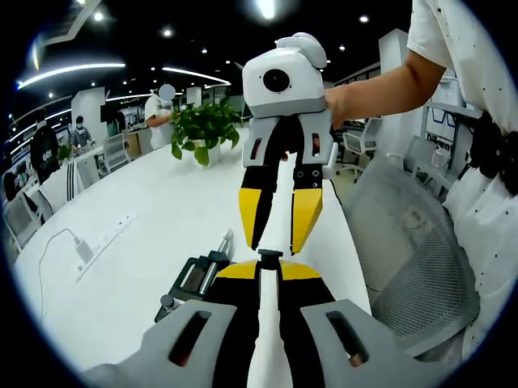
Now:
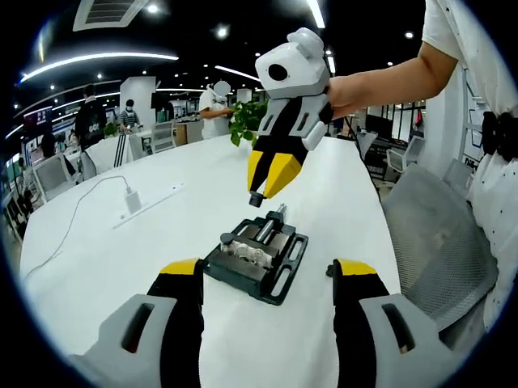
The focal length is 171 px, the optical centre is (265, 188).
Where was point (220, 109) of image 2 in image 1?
[166, 115]
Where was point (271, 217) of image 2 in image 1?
[213, 260]
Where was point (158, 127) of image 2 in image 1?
[109, 141]
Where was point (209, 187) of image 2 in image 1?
[153, 217]
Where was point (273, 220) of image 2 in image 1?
[216, 262]
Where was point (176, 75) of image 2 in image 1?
[125, 82]
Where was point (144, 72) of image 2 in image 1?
[93, 84]
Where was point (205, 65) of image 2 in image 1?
[153, 68]
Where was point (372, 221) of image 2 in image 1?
[332, 232]
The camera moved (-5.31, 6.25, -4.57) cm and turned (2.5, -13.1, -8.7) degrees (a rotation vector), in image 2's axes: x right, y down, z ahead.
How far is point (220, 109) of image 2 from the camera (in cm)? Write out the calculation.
Match in image 1: (166, 115)
Lens distortion: too large to triangulate
Estimated depth ~ 163.2 cm
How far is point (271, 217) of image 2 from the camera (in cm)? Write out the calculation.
Match in image 1: (213, 260)
Lens distortion: too large to triangulate
Estimated depth ~ 30.1 cm
